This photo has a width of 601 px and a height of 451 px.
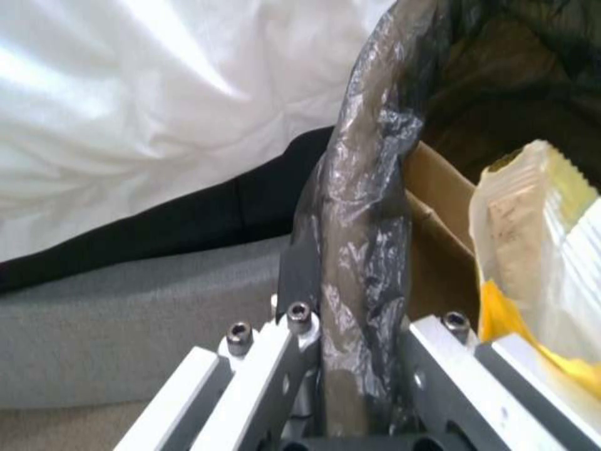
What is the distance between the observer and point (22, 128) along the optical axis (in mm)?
188

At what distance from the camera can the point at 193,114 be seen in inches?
8.60

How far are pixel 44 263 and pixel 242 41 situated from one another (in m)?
0.265

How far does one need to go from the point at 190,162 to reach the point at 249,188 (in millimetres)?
103

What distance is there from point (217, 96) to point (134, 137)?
6.3 centimetres

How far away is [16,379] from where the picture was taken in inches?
14.42

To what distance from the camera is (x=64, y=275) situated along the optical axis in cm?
31.8

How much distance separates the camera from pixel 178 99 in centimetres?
21.0

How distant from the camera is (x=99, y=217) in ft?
0.825

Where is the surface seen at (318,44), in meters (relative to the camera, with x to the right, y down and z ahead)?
(0.013, -0.100, 0.222)

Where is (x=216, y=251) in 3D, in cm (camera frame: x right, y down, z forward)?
(-9.5, 2.0, 34.7)

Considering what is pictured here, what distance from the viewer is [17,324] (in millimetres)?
319

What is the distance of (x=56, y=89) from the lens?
0.185 metres

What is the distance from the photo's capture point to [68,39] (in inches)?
6.94

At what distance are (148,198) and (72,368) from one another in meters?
0.236

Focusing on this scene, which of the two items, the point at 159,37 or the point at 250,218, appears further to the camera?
the point at 250,218

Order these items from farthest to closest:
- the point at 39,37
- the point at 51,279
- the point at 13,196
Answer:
the point at 51,279
the point at 13,196
the point at 39,37

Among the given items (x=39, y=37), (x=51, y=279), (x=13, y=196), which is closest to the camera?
(x=39, y=37)

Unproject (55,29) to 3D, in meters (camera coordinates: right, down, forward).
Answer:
(-0.139, -0.084, 0.172)

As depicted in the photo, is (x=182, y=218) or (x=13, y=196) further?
(x=182, y=218)

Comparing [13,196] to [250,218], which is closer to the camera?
[13,196]

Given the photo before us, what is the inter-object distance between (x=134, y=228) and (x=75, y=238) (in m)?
0.053

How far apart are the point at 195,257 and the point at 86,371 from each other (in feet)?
0.608
